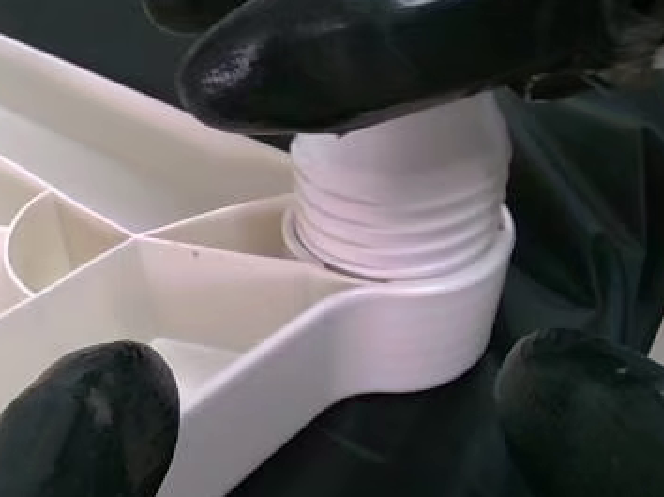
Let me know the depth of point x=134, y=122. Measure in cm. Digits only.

25.3

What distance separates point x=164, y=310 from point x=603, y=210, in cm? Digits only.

17.5

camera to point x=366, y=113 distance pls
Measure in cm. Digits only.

11.3

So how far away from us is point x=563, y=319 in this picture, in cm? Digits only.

23.3

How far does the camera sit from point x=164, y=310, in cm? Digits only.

19.5

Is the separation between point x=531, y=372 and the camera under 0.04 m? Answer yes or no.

No

